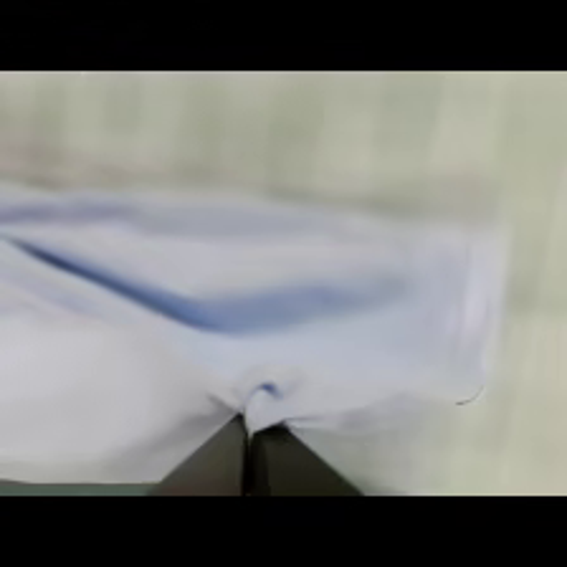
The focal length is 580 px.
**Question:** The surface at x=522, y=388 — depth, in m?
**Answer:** Close to 0.365 m.

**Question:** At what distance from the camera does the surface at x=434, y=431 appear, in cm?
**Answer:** 38.2 cm or so.

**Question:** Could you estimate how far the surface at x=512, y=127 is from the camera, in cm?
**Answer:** Looks like 36.3 cm.

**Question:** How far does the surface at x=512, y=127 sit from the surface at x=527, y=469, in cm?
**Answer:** roughly 21.3 cm

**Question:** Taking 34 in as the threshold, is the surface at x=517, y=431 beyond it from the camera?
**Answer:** no

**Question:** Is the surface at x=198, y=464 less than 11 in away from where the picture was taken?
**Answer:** yes

